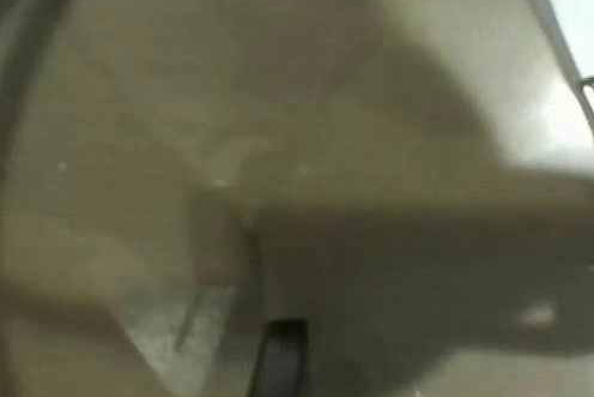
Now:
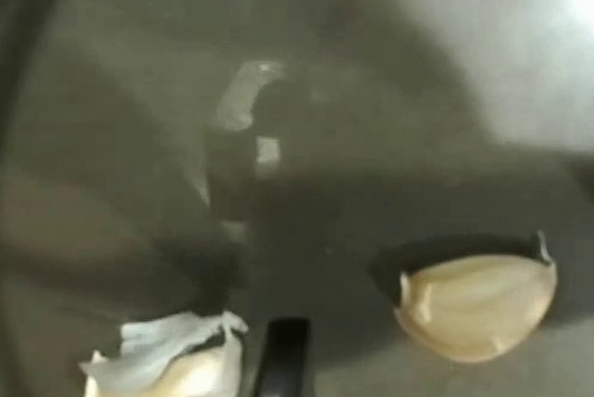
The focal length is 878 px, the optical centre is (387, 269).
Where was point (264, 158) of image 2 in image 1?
out of view
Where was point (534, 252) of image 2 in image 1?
out of view
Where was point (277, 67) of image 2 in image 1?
out of view
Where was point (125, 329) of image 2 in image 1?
out of view
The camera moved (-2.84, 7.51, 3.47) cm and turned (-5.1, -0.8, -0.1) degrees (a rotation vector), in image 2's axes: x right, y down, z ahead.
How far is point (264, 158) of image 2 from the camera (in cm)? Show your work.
Match in image 1: out of view, so can't triangulate
Depth by eye ≈ 16.3 cm
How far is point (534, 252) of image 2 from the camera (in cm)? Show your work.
Match in image 1: out of view, so can't triangulate
Depth by eye ≈ 17.3 cm
